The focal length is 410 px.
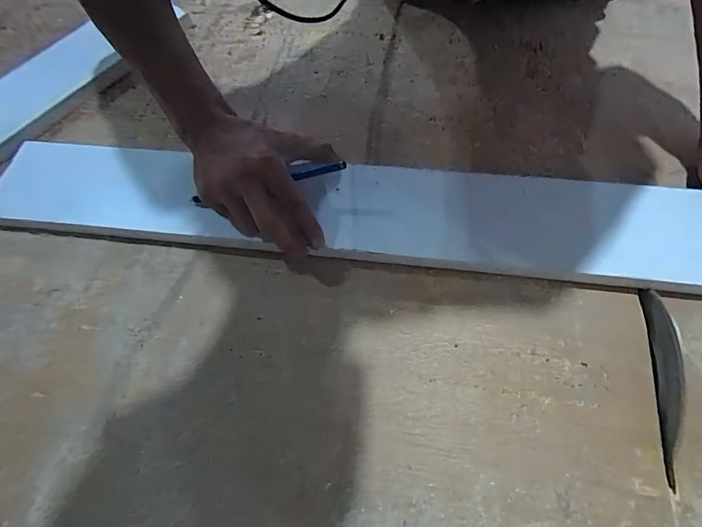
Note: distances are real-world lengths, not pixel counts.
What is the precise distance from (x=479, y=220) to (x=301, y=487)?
0.27 meters

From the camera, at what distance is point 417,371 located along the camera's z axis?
0.34m

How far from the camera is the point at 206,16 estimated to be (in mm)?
603

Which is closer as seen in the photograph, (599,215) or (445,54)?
(599,215)

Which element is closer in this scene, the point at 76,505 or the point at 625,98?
the point at 76,505

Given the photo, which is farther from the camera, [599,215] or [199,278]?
[199,278]

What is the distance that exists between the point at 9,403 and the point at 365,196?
36.2cm

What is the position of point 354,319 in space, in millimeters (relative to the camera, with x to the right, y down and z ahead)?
(5, 50, 369)

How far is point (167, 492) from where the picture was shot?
0.33m

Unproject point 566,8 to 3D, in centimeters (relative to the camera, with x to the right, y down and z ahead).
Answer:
(28.5, -33.7, 51.1)

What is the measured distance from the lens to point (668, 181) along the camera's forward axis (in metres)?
0.39

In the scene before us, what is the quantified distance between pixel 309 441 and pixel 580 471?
210mm

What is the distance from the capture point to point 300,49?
0.55 meters

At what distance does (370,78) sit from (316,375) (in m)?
0.37

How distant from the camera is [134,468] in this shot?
0.34 metres

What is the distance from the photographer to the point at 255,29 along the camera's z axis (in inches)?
23.10

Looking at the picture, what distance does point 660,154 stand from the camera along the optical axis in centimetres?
40.1

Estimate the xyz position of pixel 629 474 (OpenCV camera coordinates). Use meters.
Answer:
(0.208, 0.157, 0.284)

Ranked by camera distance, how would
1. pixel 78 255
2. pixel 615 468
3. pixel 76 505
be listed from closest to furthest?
pixel 615 468 < pixel 76 505 < pixel 78 255

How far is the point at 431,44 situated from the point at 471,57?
5.9 centimetres

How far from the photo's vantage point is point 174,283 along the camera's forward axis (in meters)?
0.42

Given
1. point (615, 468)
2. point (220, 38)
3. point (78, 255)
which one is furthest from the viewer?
point (220, 38)

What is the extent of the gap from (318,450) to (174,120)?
323 mm
